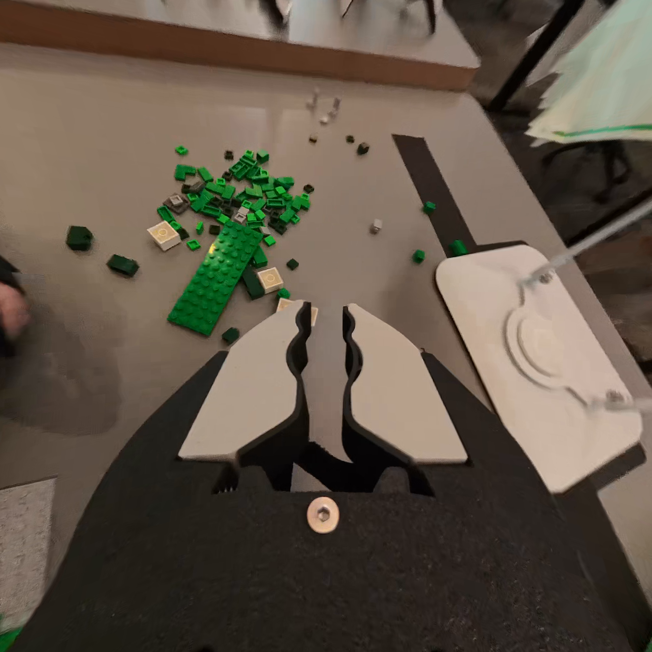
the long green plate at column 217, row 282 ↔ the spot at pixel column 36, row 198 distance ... 0.15 m
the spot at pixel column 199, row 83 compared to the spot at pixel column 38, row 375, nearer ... the spot at pixel column 38, row 375
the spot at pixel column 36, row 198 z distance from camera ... 0.21 m
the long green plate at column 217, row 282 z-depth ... 0.22 m
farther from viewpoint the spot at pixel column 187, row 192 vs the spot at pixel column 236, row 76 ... the spot at pixel column 236, row 76
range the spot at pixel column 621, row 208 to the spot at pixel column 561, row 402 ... 1.71 m
